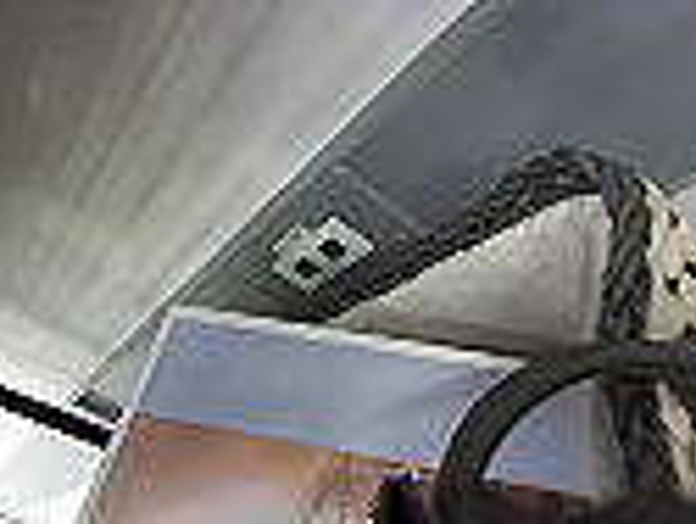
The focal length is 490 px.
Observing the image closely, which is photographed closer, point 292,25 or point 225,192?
point 292,25

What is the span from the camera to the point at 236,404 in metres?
0.211

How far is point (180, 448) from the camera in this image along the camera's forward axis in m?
0.198

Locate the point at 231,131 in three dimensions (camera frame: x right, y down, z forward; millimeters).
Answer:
(-75, -84, 313)

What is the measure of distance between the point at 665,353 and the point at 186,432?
0.176 meters

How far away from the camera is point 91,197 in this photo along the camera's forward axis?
38.4 cm

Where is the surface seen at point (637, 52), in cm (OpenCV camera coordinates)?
(11.8, -8.5, 19.9)

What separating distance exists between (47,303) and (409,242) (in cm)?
42.6

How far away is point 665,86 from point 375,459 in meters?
0.197

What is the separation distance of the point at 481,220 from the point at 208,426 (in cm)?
15.0

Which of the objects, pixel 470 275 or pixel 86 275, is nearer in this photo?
pixel 470 275

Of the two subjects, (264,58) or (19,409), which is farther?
(19,409)

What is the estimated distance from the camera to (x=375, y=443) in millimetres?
200

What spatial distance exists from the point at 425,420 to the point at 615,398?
0.269 ft

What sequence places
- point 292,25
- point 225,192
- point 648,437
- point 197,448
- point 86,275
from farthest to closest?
point 86,275
point 225,192
point 292,25
point 197,448
point 648,437

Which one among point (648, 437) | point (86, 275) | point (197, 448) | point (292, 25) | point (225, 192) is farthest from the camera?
point (86, 275)

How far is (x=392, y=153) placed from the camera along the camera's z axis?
0.255 m

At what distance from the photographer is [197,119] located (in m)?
0.312

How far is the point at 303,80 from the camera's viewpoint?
278 millimetres

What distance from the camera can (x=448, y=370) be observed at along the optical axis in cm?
22.1

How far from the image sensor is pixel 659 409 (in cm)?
13.4

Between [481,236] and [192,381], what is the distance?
148 millimetres

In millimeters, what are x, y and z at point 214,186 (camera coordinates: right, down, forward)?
(-96, -54, 350)
